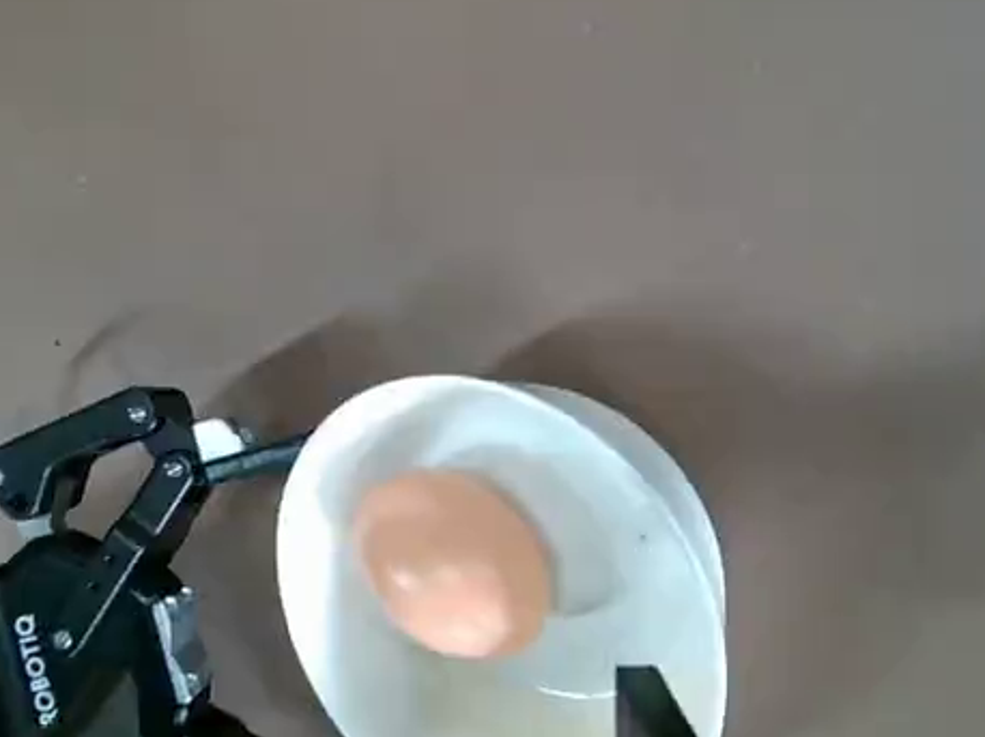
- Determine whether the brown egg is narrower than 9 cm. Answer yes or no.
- yes
